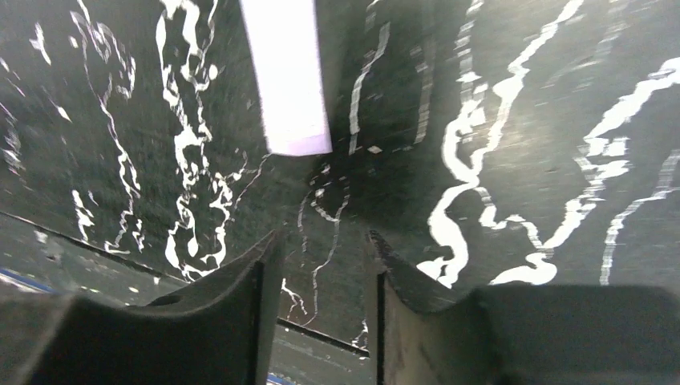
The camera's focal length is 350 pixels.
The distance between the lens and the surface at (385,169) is 6 inches.
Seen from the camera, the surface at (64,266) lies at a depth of 10 inches.
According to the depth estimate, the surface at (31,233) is 10 inches from the camera.
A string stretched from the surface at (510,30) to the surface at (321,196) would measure 4 inches.
